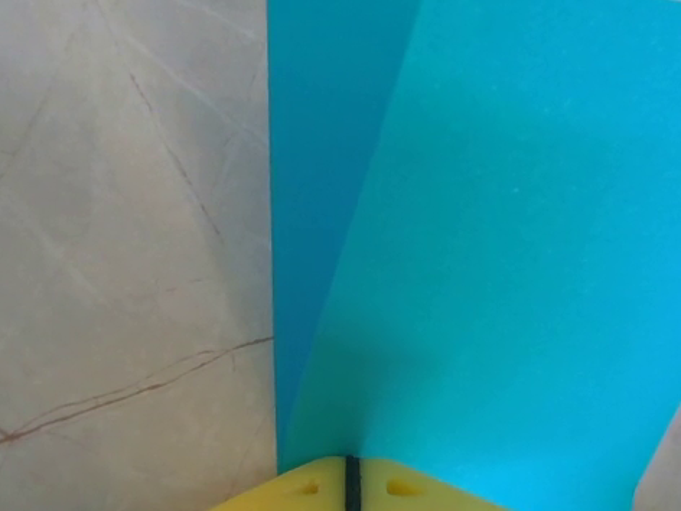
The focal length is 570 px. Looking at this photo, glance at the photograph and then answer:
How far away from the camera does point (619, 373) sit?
0.13 meters

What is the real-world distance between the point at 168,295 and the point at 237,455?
2.7 cm

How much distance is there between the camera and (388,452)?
96mm

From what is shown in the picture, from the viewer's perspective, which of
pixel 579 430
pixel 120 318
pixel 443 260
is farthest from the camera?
pixel 579 430

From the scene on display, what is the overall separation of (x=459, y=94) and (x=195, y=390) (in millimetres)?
60

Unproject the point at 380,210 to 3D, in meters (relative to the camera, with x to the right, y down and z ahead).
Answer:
(0.006, -0.007, 0.088)

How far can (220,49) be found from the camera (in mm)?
73

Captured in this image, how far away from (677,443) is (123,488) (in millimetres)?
154

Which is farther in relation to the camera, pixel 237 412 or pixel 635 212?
pixel 635 212

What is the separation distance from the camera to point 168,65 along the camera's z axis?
7.0 centimetres

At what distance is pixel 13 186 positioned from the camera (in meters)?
0.06

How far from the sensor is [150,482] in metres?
0.08

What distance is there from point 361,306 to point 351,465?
0.95 inches

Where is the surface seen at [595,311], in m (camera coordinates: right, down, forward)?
(0.053, 0.012, 0.117)

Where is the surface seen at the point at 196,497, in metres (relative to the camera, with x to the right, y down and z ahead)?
(-0.020, 0.035, 0.080)

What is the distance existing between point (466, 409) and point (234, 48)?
0.239 ft

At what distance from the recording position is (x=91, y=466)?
7.1 cm

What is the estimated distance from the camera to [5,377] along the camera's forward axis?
0.07m

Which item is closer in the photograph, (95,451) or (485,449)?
(95,451)

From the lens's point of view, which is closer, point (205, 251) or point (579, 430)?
point (205, 251)

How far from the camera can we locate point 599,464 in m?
0.13

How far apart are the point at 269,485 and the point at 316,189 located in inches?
1.67

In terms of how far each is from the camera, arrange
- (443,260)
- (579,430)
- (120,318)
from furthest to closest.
(579,430)
(443,260)
(120,318)
